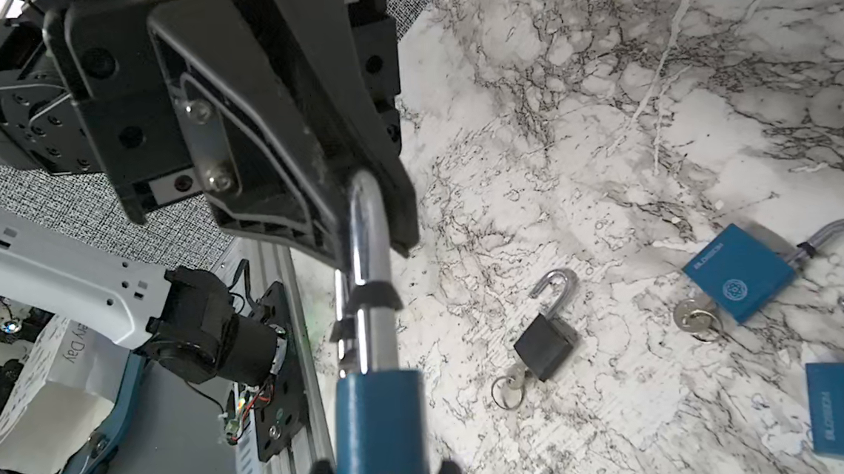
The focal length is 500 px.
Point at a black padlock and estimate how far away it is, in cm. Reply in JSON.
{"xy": [544, 344], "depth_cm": 31.2}
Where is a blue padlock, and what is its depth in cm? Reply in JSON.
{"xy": [737, 270], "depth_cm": 24.9}
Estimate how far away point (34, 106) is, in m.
0.237
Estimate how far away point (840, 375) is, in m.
0.205
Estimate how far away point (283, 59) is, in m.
0.127
